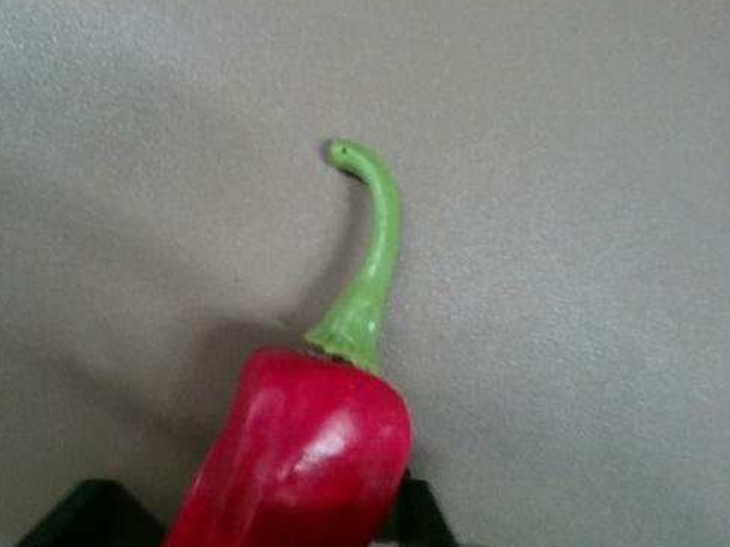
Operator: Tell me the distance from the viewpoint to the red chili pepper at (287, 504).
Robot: 0.108m
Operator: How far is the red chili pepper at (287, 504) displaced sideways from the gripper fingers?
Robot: 0.010m to the right
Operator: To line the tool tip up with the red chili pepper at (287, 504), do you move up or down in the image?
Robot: up
